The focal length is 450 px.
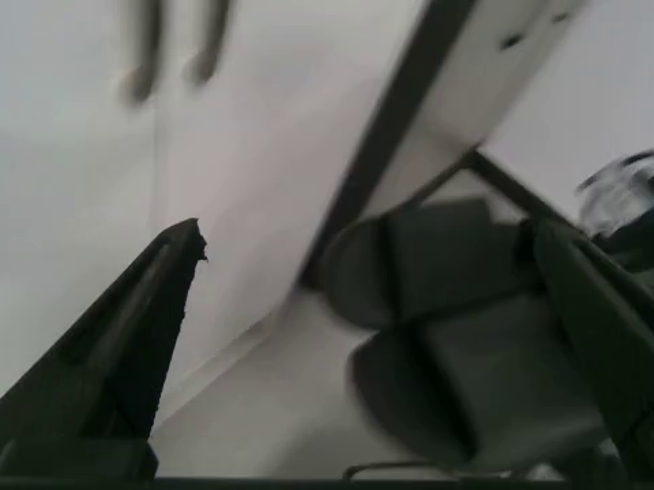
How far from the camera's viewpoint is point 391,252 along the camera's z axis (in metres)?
0.34

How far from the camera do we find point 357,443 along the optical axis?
73.6 centimetres

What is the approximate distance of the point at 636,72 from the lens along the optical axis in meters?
0.89

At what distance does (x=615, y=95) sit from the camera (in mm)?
936

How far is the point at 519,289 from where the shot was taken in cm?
33.7

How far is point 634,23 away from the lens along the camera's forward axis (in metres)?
0.87

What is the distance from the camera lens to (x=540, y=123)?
1.06 m

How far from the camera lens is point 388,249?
0.34 m

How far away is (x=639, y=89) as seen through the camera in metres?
0.90
